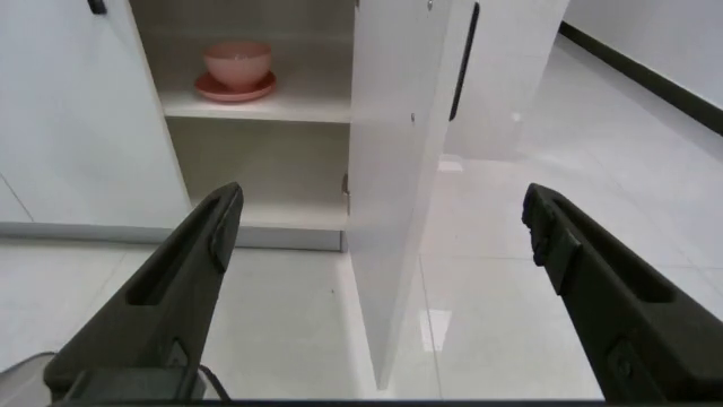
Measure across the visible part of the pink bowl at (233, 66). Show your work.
Real span ~ 11.9 cm
Opposite edges: (207, 66), (269, 66)
Span in pixels = 269 - 207 = 62 px
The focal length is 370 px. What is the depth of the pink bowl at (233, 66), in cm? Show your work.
Distance = focal length * real span / span in pixels = 370 * 11.9 / 62 = 71.0 cm
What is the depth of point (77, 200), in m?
0.822
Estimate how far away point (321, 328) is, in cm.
81.0
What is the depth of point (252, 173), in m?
0.996
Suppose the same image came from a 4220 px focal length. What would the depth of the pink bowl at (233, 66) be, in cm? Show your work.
Distance = focal length * real span / span in pixels = 4220 * 11.9 / 62 = 810.0 cm
